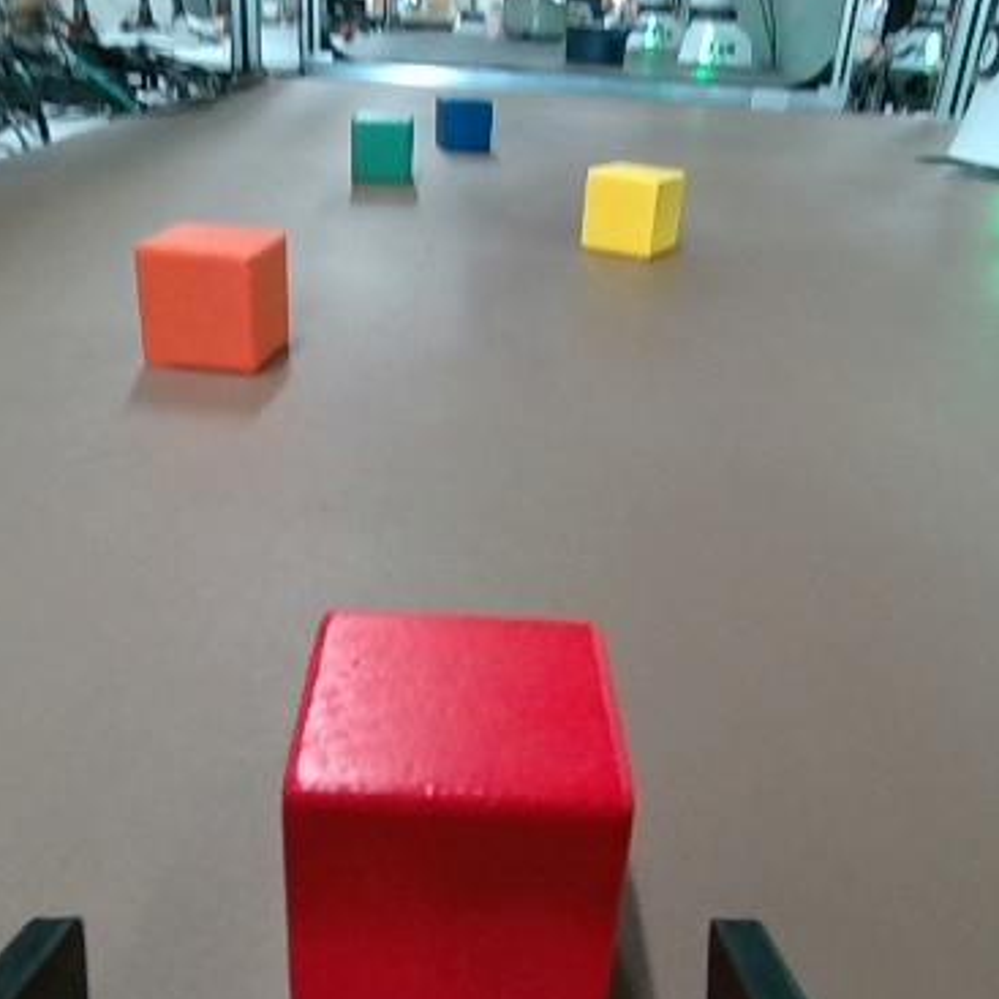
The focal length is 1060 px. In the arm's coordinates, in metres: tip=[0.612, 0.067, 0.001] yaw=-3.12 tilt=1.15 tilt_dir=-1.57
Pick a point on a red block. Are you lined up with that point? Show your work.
Red block: at (458, 817)
Spot straight below the gripper: (399, 943)
Error right in the picture ≈ 0.008 m
Error up in the picture ≈ -0.007 m, ignoring height (the point only appears above the landing spot because of the viewpoint)
Picture right, in the arm's axes = (cos(yaw), sin(yaw)) = (cos(-3.12), sin(-3.12)) = (-1.000, -0.022)
Picture up, in the arm's axes = (-sin(yaw), cos(yaw)) = (0.022, -1.000)
Move = error right * picture right + error up * picture up = 0.008 * (-1.000, -0.022) + (-0.007) * (0.022, -1.000) = (-0.008, 0.007) m
New position = tip + move = (0.612, 0.067) + (-0.008, 0.007) = (0.604, 0.074) m
Distance to move = sqrt((-0.008)^2 + 0.007^2) = 0.011 m
Lined up (within 0.02 m)? 0.011 < 0.02, so yes
